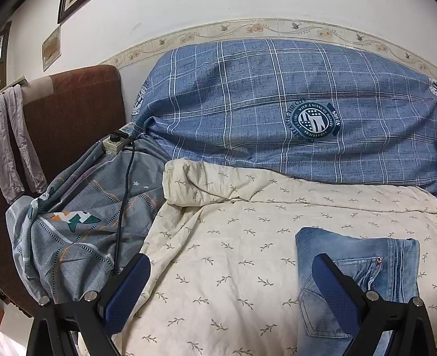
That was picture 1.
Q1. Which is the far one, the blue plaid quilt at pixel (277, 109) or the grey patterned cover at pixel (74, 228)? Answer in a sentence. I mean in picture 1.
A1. That would be the blue plaid quilt.

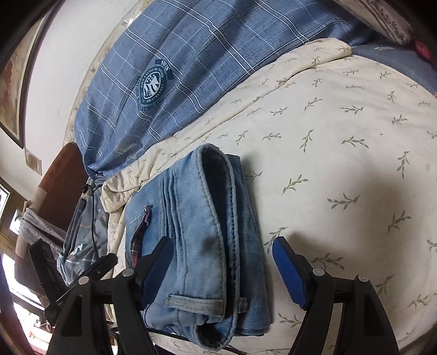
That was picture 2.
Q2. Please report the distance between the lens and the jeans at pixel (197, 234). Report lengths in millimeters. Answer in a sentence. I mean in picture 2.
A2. It's roughly 145 millimeters from the lens.

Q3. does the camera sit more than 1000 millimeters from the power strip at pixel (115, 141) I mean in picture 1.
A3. No.

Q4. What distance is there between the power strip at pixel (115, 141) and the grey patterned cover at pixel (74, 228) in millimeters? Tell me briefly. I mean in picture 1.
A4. About 339 millimeters, straight-line.

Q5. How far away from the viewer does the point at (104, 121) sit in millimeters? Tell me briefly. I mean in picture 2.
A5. 486 millimeters, roughly.

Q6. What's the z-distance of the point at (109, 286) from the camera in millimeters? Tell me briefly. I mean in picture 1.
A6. 69 millimeters or so.

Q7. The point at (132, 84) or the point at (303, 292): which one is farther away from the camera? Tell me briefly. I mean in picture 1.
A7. Probably the point at (132, 84).

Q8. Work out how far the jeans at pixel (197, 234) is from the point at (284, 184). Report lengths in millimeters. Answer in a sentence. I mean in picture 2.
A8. I'd say 95 millimeters.

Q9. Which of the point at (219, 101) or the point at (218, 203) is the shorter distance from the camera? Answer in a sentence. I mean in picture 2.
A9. The point at (218, 203) is nearer the lens.

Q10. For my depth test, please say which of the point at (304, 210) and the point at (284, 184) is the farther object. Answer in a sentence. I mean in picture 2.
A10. I think the point at (284, 184).

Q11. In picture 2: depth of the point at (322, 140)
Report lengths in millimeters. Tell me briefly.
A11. Roughly 137 millimeters from the viewpoint.

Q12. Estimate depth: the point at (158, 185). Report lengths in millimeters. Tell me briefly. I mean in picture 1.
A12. About 465 millimeters.

